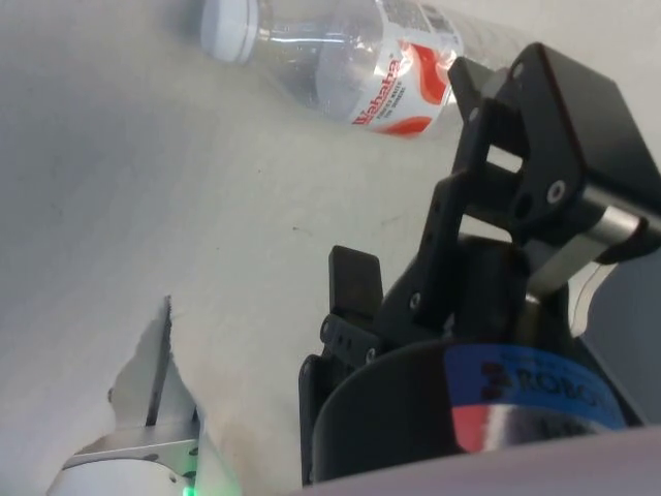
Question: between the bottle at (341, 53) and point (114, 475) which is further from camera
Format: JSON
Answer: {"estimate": "point (114, 475)"}

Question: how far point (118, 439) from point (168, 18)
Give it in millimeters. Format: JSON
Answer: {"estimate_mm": 359}

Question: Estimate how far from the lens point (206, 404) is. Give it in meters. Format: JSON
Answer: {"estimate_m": 0.533}

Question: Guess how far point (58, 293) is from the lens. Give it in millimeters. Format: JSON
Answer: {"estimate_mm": 410}

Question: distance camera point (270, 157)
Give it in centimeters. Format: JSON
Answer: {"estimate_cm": 39.0}

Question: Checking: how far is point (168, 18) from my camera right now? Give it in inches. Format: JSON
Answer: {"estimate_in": 12.3}

